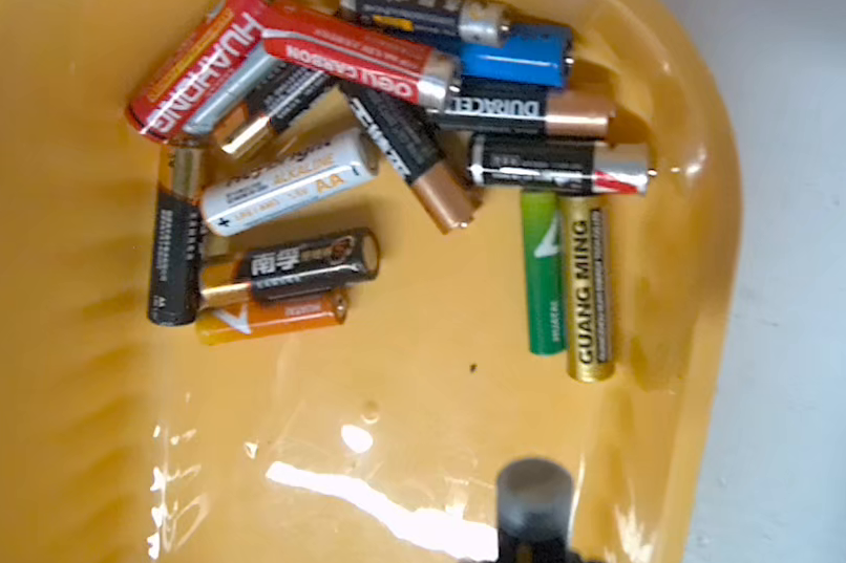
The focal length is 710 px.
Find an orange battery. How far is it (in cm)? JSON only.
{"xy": [242, 321], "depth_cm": 20.3}
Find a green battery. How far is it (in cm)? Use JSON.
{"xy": [536, 203], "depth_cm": 19.1}
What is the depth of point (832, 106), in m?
0.188
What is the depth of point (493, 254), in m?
0.201
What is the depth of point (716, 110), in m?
0.130
